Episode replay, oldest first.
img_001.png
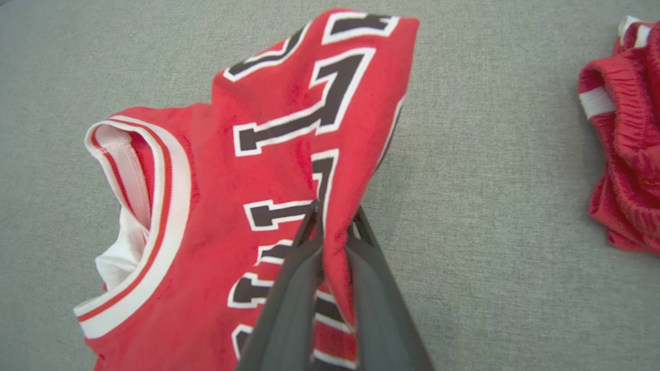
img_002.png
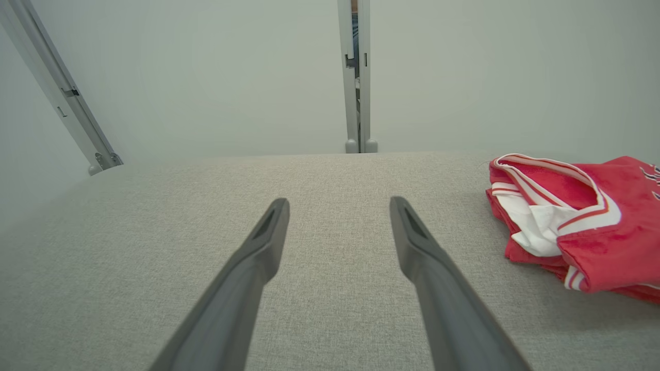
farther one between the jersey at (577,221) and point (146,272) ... Point (146,272)
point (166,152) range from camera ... 1.000 m
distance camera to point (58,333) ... 0.246 m
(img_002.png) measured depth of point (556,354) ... 0.191 m
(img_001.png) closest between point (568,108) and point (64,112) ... Point (568,108)
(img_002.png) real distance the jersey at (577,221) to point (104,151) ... 1.396 m
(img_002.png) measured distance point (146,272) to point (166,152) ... 0.861 m
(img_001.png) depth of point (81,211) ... 0.211 m
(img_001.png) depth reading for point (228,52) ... 0.229 m
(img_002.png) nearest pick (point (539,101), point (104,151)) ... Point (539,101)
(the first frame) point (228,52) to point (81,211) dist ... 0.182 m
